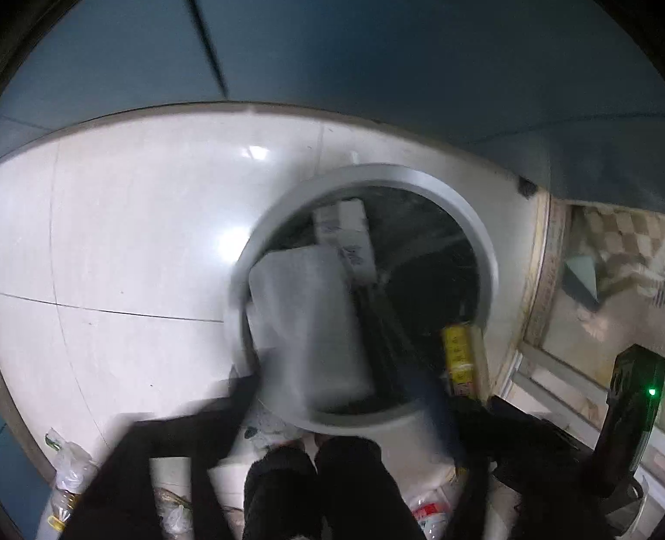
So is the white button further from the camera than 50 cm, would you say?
I can't find the white button in this picture.
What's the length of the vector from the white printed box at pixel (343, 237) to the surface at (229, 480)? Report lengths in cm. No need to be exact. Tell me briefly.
approx 74 cm
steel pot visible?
no
